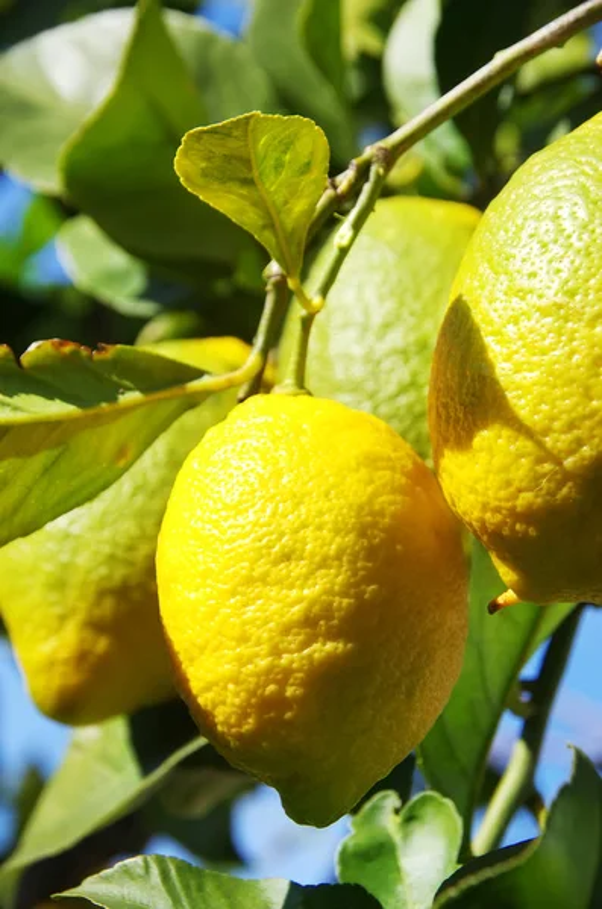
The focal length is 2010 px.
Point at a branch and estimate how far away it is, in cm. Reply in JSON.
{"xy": [528, 740], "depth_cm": 49.8}
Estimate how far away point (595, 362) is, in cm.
37.3
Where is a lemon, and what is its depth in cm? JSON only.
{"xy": [313, 597], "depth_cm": 39.9}
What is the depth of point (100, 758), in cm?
57.7
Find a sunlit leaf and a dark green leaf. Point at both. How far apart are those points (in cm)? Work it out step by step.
Sunlit leaf: pixel (206, 890), depth: about 42.1 cm
Dark green leaf: pixel (481, 685), depth: about 50.8 cm
Gap across the image: about 7.3 cm
Depth gap = 50.8 - 42.1 = 8.7 cm
Distance = sqrt(gap across the image^2 + depth gap^2) = sqrt(7.3^2 + 8.7^2) = 11.4 cm
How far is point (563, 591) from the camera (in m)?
0.39
